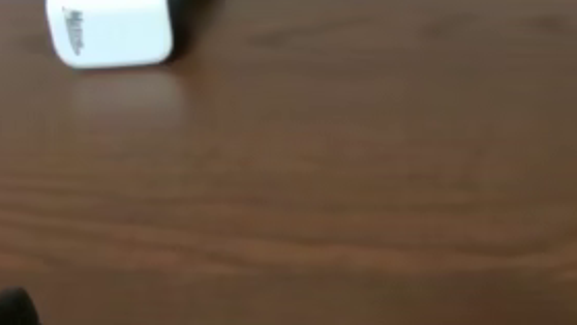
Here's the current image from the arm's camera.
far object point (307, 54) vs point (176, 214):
point (307, 54)
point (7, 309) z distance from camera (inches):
3.7
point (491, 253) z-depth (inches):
12.7
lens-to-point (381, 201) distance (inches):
14.2
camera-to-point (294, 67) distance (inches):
19.2
